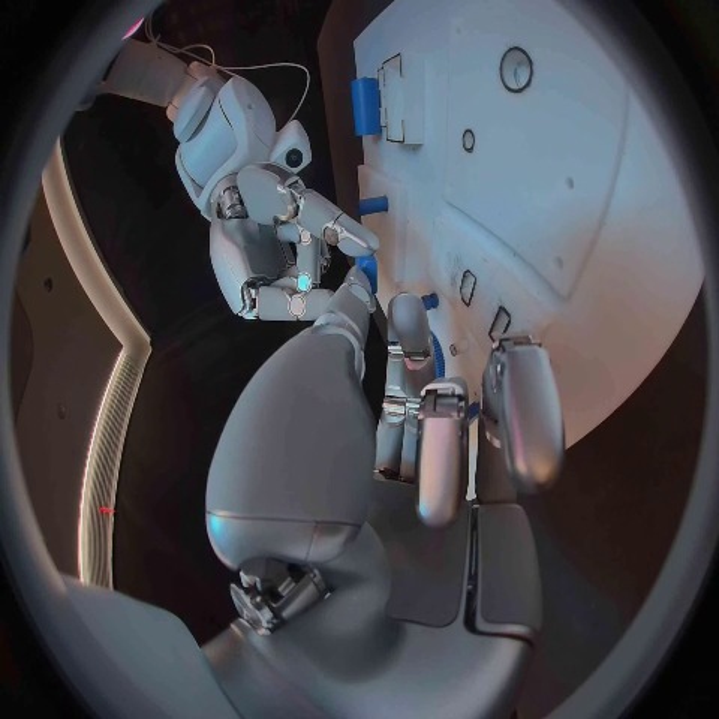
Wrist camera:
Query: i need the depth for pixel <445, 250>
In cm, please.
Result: 16 cm.
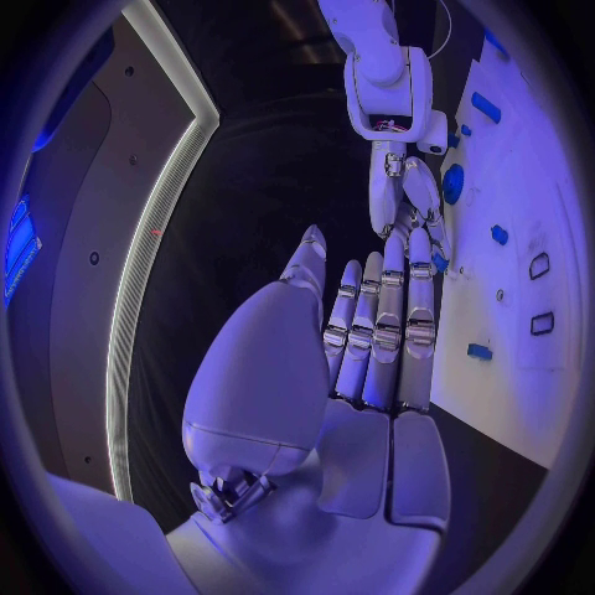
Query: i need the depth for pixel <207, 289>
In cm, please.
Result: 76 cm.
